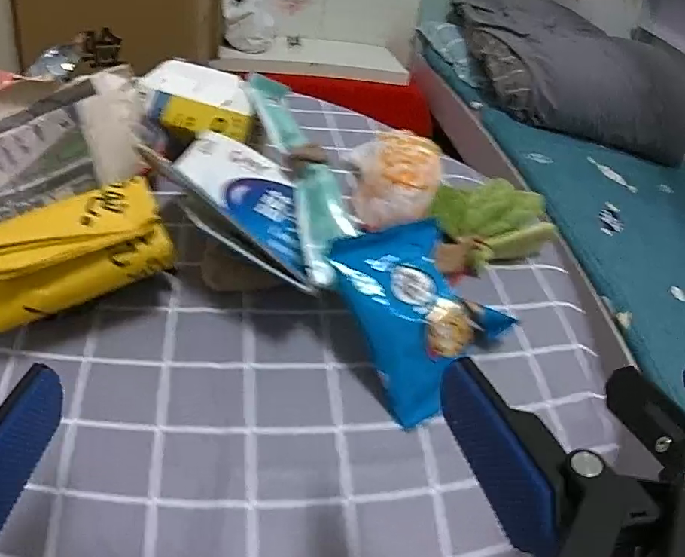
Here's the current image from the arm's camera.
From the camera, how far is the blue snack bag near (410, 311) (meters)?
The camera is 0.206 m from the blue snack bag near (410, 311).
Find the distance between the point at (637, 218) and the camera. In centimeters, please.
It's 100.5 cm away.
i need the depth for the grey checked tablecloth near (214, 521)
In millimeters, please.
Looks like 156 mm.
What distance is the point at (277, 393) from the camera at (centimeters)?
20.4 cm or so.
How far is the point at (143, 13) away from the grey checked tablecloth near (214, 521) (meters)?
Straight line: 1.025 m.
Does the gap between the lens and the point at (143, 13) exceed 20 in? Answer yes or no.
Yes.
